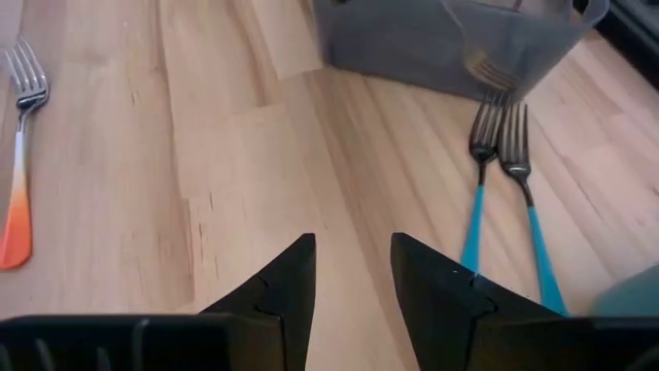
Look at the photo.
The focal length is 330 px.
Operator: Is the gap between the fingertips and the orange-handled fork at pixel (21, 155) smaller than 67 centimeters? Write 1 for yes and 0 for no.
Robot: 1
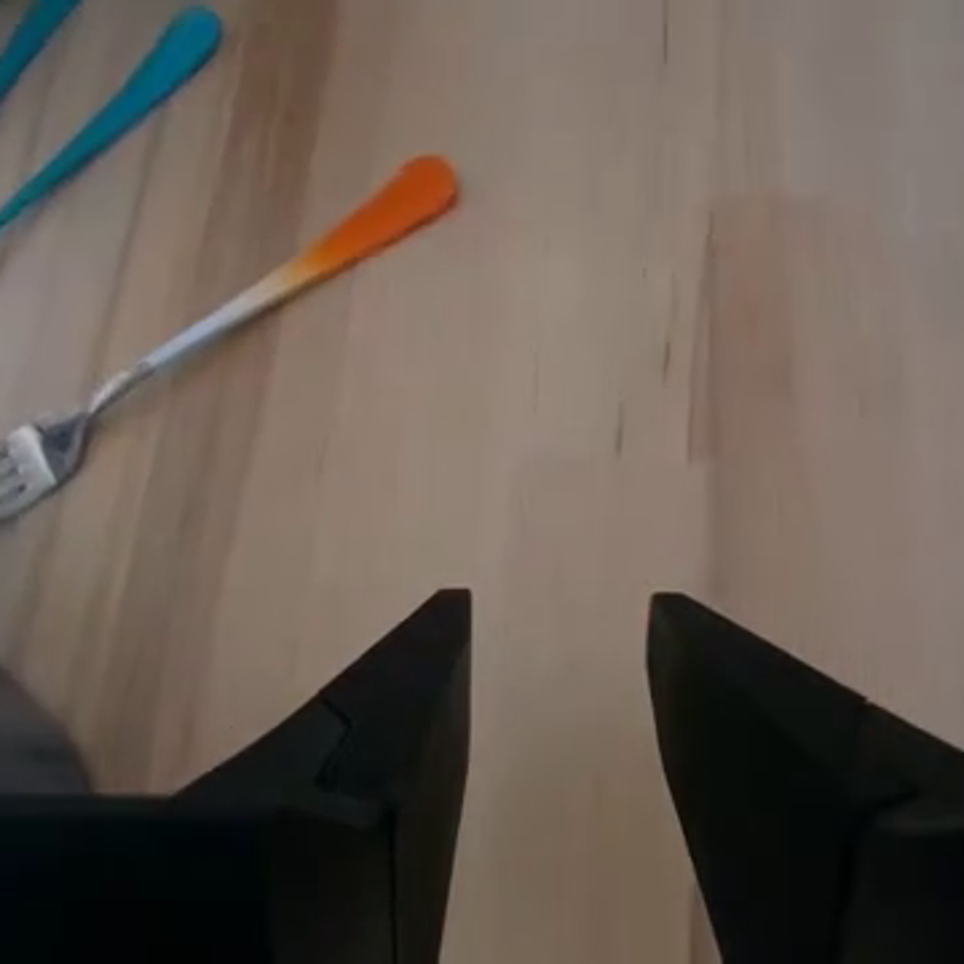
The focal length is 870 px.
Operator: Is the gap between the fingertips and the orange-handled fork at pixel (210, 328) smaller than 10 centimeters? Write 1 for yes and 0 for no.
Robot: 0
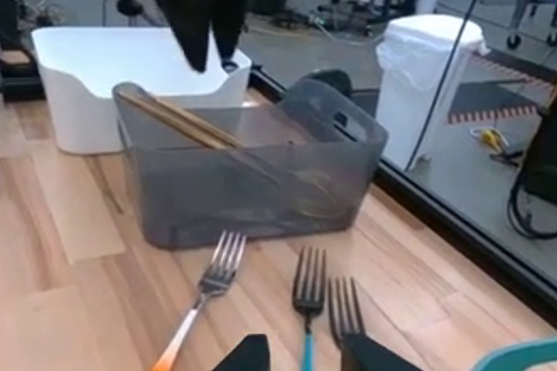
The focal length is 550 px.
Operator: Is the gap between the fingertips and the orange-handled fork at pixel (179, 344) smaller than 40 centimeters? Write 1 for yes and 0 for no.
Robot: 1
